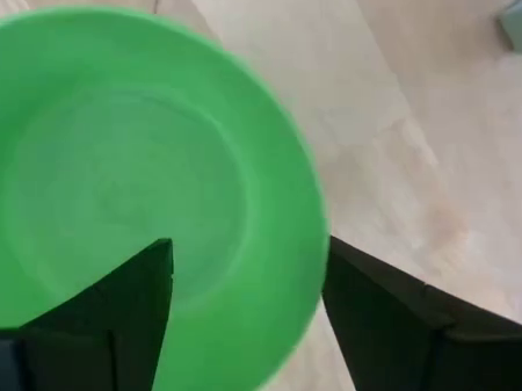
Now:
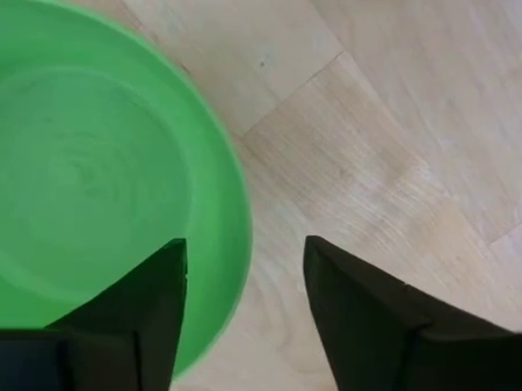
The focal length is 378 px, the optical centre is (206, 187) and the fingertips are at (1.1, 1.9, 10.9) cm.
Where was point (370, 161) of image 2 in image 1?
[420, 222]
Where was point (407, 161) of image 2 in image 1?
[456, 228]
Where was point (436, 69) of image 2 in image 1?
[497, 146]
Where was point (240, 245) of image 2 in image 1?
[299, 291]
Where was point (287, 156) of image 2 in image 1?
[340, 205]
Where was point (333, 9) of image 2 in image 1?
[409, 76]
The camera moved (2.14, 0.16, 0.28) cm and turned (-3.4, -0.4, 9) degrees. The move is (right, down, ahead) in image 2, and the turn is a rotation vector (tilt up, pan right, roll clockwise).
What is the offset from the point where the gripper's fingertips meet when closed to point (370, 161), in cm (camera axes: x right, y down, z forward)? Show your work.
Same point in image 1: (420, 222)
Lens distortion: small
With the camera's turn undone = (420, 222) rotated by (3.4, 0.4, -9) degrees = (424, 165)
Disparity in x = 424 - 370 = 54 px
Pixels from centre = 424 - 206 = 218 px
Depth = (focal length * move right - pixels from centre * move ahead) / disparity = (378 * 2.14 - 218 * 0.28) / 54 = (808.92 - 61.04) / 54 = 747.88 / 54 = 13.8 cm
Right of the camera = (x - centre x) * depth / focal length = (370 - 206) * 13.8 / 378 = 6.0 cm
Down from the camera = (y - centre y) * depth / focal length = (161 - 187) * 13.8 / 378 = -0.9 cm
From the fingertips = (right, down, depth) - fingertips = (6.0, -0.9, 13.8) - (1.1, 1.9, 10.9) = (4.9, -2.8, 2.9) cm
If I closed now, would that point be between the fingertips? no
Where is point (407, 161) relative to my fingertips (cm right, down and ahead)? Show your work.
Same point in image 1: (456, 228)
Lens distortion: small
With the camera's turn undone = (456, 228) rotated by (3.4, 0.4, -9) degrees = (461, 166)
Disparity in x = 461 - 407 = 54 px
Pixels from centre = 461 - 206 = 255 px
Depth = (focal length * move right - pixels from centre * move ahead) / disparity = (378 * 2.14 - 255 * 0.28) / 54 = (808.92 - 71.4) / 54 = 737.52 / 54 = 13.7 cm
Right of the camera = (x - centre x) * depth / focal length = (407 - 206) * 13.7 / 378 = 7.3 cm
Down from the camera = (y - centre y) * depth / focal length = (161 - 187) * 13.7 / 378 = -0.9 cm
From the fingertips = (right, down, depth) - fingertips = (7.3, -0.9, 13.7) - (1.1, 1.9, 10.9) = (6.2, -2.8, 2.8) cm
If I closed now, would that point be between the fingertips? no
